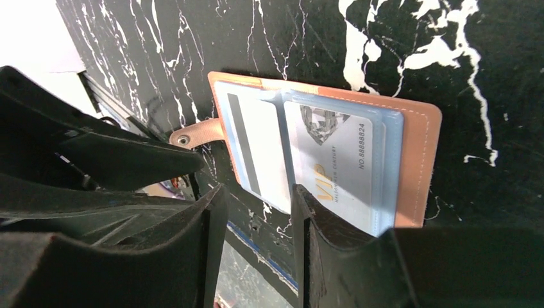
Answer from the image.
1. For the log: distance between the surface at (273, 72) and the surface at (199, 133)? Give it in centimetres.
10 centimetres
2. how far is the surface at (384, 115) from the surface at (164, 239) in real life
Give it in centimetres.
10 centimetres
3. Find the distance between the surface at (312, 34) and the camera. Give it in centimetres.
13 centimetres
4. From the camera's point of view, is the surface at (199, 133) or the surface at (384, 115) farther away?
the surface at (199, 133)
